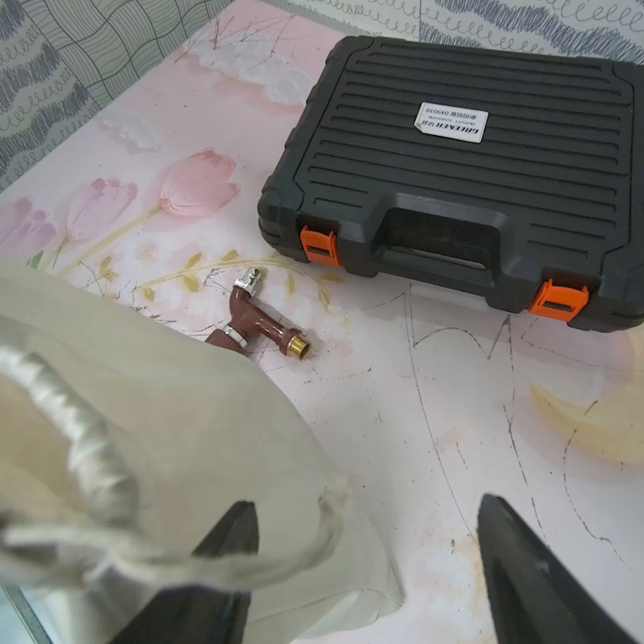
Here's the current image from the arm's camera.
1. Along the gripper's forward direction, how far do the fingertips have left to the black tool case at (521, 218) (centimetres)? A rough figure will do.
26
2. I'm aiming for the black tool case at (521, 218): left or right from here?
right
